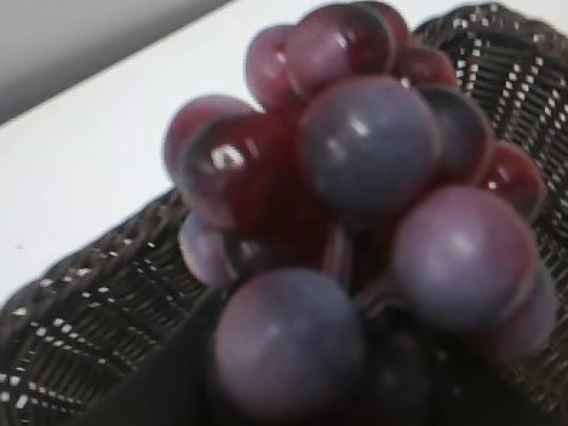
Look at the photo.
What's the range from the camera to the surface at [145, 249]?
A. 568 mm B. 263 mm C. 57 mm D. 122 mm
B. 263 mm

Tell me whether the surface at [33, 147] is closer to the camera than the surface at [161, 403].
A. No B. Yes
A. No

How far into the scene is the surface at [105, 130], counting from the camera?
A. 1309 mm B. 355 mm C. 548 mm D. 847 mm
B. 355 mm

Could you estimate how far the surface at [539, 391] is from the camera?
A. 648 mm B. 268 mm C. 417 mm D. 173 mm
B. 268 mm

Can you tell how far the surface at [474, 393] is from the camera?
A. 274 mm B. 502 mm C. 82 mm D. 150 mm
C. 82 mm

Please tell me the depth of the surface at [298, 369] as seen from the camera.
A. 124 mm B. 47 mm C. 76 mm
C. 76 mm

